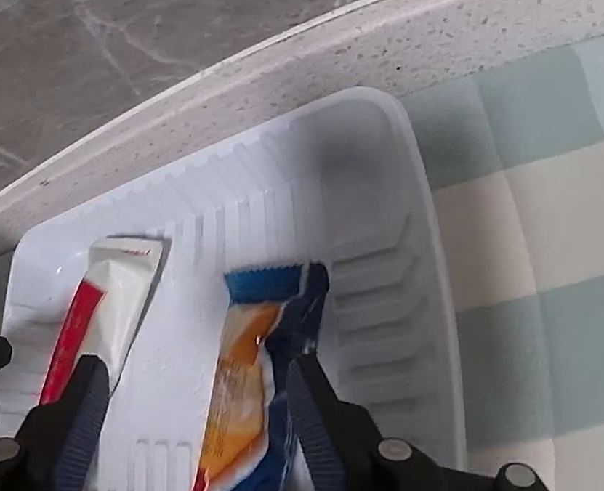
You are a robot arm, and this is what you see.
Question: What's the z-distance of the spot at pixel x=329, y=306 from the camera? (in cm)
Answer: 19.2

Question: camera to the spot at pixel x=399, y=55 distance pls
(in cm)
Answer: 17.9

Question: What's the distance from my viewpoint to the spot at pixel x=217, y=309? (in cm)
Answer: 21.8

